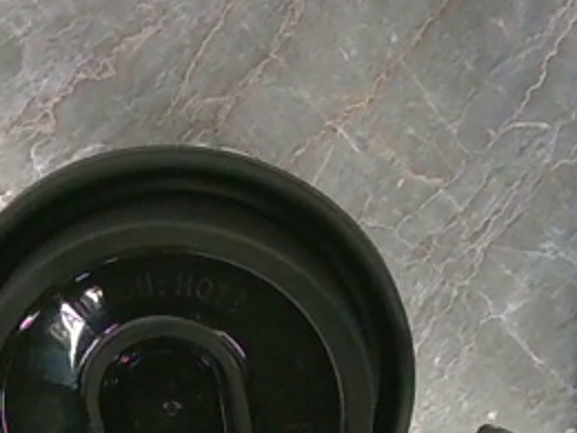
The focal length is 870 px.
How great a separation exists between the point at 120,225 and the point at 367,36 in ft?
0.445

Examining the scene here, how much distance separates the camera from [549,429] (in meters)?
0.285

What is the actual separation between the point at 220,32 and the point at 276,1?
1.8 centimetres

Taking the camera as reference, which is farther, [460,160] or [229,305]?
[460,160]

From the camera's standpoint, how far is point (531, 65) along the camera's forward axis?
10.26 inches

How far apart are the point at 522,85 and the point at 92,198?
155 millimetres

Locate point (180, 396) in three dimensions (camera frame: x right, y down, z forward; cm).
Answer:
(-1.9, 3.1, 14.8)

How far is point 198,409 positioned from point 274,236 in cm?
3.3

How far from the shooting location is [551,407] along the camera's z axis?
28.3cm

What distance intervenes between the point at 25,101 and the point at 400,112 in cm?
10.9

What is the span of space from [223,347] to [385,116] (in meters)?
0.133

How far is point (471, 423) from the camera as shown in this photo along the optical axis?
0.283 meters

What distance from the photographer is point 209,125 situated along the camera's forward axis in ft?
0.854

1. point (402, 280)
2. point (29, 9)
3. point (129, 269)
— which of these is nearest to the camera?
point (129, 269)

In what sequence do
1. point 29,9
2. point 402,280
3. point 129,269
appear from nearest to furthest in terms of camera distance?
point 129,269 → point 29,9 → point 402,280

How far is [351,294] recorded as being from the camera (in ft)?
0.497

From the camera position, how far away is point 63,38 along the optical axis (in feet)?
0.832

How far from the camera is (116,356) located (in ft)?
0.473

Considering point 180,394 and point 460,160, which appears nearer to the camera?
point 180,394

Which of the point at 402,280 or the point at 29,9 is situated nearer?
the point at 29,9

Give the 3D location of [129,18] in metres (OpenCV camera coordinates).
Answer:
(-0.045, -0.055, 0.253)

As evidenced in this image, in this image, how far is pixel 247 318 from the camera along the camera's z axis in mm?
145

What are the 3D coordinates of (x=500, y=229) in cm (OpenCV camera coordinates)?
(6.4, 0.5, 27.0)
